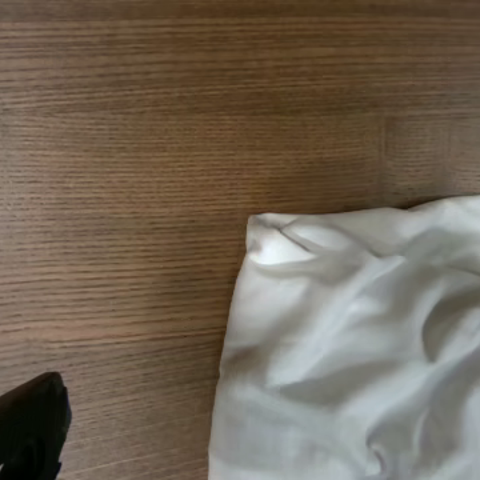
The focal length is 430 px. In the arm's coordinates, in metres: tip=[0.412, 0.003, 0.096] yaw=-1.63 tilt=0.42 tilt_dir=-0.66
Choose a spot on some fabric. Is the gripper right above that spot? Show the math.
Fabric: pixel (400, 302)
Going straight down, the gripper lands at: (221, 288)
Offset right in the image ≈ 0.090 m
Offset up in the image ≈ -0.010 m
Image right, in the arm's axes = (cos(yaw), sin(yaw)) = (cos(-1.63), sin(-1.63)) = (-0.059, -0.998)
Image up, in the arm's axes = (-sin(yaw), cos(yaw)) = (0.998, -0.059)
Move = offset right × image right + offset up × image up = 0.090 × (-0.059, -0.998) + (-0.010) × (0.998, -0.059) = (-0.015, -0.089) m
Goal = tip + move = (0.412, 0.003) + (-0.015, -0.089) = (0.397, -0.086) m
Length of the move = √((-0.015)² + (-0.089)²) = 0.090 m
Lined up (within 0.02 m)? 0.090 ≥ 0.02, so no
